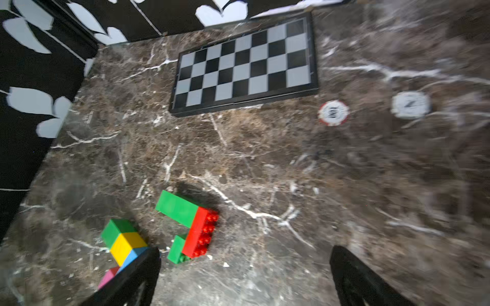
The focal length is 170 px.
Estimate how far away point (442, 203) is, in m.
0.19
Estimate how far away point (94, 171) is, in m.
0.41
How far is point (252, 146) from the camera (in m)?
0.29
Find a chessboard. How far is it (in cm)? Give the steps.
Pixel: (257, 67)
Edge pixels: (175, 77), (315, 52)
Size in pixels = √((315 − 175)² + (77 − 52)²) = 142 px
Actual size ≈ 27.6 cm
Distance from the camera = focal length × actual size / size in pixels = 170 × 27.6 / 142 = 33.0 cm
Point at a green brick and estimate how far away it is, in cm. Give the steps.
Pixel: (172, 205)
Edge pixels: (172, 218), (181, 198)
Size in pixels = √((181 − 172)² + (218 − 198)²) = 22 px
Actual size ≈ 3.3 cm
Distance from the camera = focal length × actual size / size in pixels = 170 × 3.3 / 22 = 25.5 cm
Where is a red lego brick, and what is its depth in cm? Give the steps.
Pixel: (198, 239)
Edge pixels: (189, 230), (210, 237)
Size in pixels = √((210 − 189)² + (237 − 230)²) = 22 px
Actual size ≈ 3.4 cm
Distance from the camera = focal length × actual size / size in pixels = 170 × 3.4 / 22 = 26.3 cm
